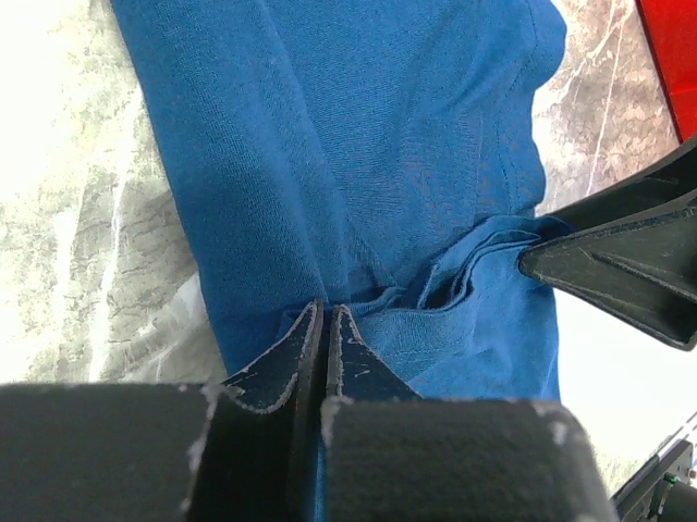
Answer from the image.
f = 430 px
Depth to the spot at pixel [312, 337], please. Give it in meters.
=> Approx. 0.109 m
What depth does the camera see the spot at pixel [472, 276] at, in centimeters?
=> Approx. 19.9 cm
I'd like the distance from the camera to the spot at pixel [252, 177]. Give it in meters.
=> Approx. 0.145 m
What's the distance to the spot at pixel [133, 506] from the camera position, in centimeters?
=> Approx. 2.8 cm
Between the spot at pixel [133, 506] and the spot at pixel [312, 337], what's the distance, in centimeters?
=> Approx. 8.1 cm
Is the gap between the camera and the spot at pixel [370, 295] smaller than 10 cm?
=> No
